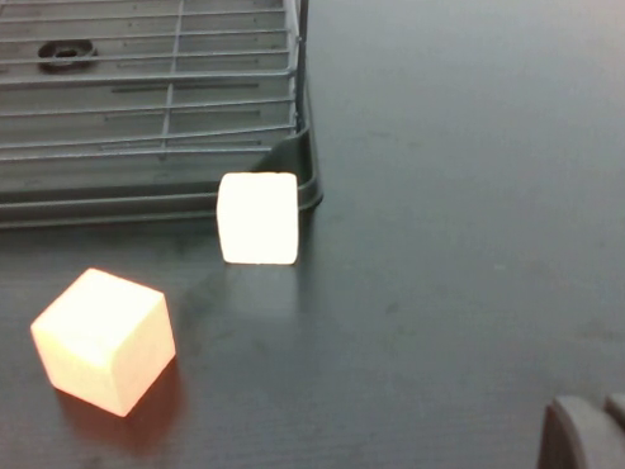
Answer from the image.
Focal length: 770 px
How much extra depth does the spot at <114, 4> have over the white block located at <259, 218>? Roughly is fine. Tell me briefly.
Around 23 centimeters deeper.
What's the distance between the white block located at <259, 218> and the spot at <325, 283>? Roughly is fine. Tell me briefly.
About 5 centimeters apart.
what is distance of the spot at <104, 108> to the camera
Roughly is fine. Tell me briefly.
About 47 centimeters.
If you stretched a string from the spot at <583, 382> straight to the spot at <100, 294>, how long would it be? Roughly is fine. Answer in a sentence.
The distance is about 21 centimeters.
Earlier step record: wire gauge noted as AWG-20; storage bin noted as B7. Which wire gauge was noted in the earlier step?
AWG-20.
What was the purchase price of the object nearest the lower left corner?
The price cannot be determined from the photo.
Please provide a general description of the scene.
Two bright, pale blocks rest on a dark surface. A metal wire rack sits over a dark tray in the upper left, and part of a greyish object is visible in the lower right corner. The right side of the surface is largely empty.
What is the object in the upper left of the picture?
A wire rack over a dark tray.
